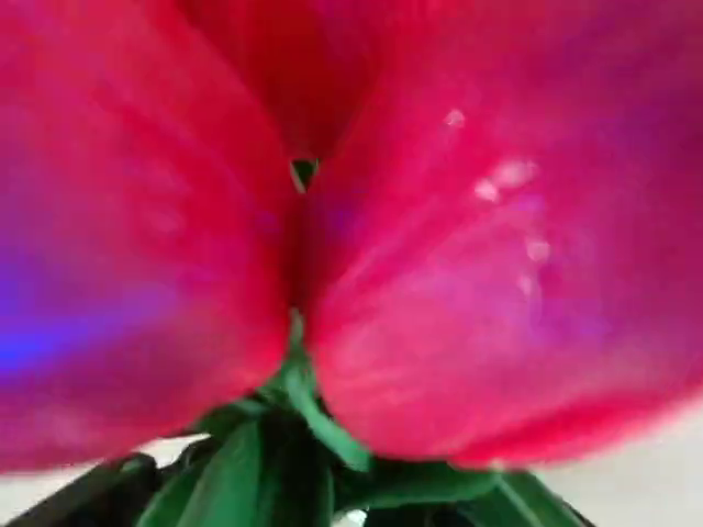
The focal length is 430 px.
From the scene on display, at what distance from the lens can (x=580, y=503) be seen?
36.0 cm
